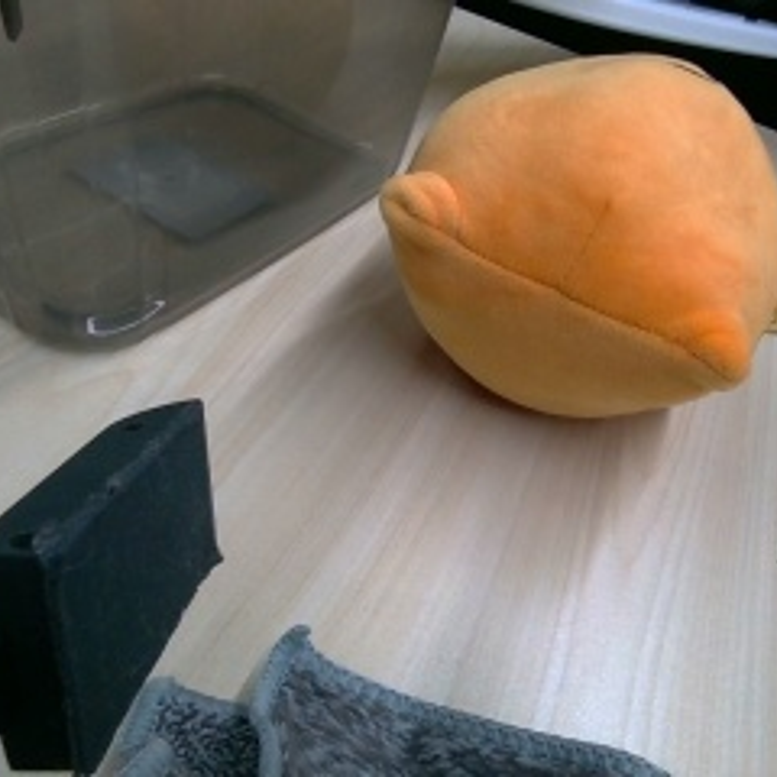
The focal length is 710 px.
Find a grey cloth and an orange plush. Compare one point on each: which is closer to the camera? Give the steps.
Grey cloth: pixel (351, 730), depth ≈ 15.2 cm
Orange plush: pixel (594, 228), depth ≈ 18.6 cm
Depths: 15.2 < 18.6
Closer to the camera: grey cloth
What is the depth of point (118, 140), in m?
0.177
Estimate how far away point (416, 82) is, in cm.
29.6
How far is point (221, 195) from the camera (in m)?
0.225
